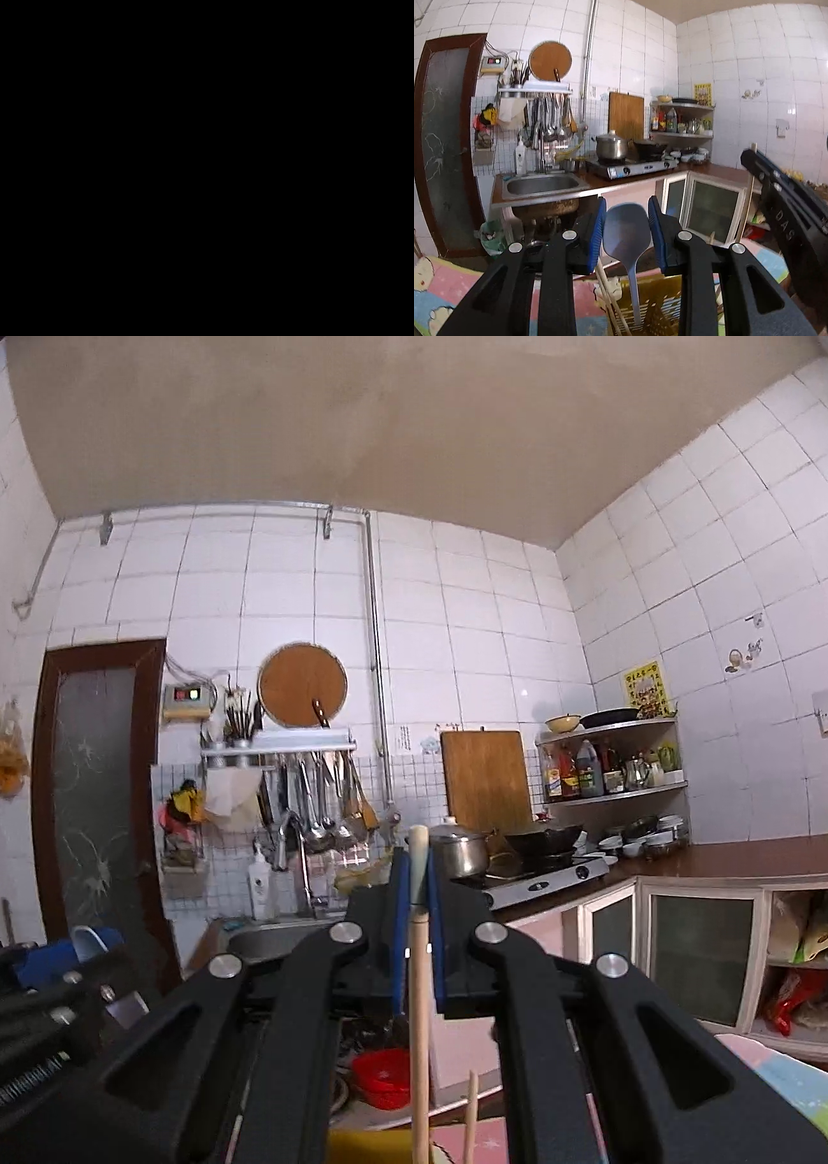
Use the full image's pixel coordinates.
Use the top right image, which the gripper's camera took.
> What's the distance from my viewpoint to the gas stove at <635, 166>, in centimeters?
It's about 127.2 cm away.
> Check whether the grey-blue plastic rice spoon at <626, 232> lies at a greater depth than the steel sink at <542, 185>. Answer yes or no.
no
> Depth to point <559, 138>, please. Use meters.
1.321 m from the camera.
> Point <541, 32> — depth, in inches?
It's 42.0 in away.
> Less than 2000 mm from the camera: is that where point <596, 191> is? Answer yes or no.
yes
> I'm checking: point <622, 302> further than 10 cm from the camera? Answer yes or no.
yes
